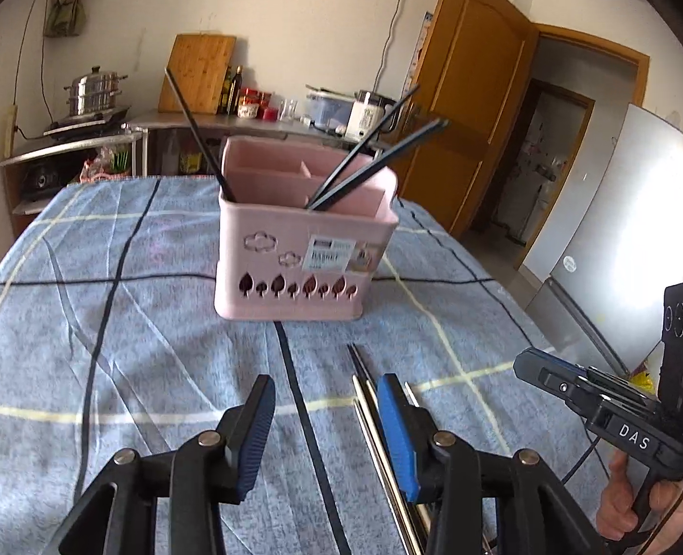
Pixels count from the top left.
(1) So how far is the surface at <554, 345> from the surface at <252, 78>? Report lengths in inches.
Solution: 69.1 inches.
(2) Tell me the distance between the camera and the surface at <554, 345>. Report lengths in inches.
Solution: 31.9 inches.
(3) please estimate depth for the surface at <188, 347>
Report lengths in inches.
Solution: 8.1 inches.
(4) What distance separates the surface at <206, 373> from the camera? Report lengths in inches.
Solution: 7.7 inches.
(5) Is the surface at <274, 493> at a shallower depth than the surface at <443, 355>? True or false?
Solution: True.
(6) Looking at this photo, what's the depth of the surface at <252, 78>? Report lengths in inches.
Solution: 47.4 inches.
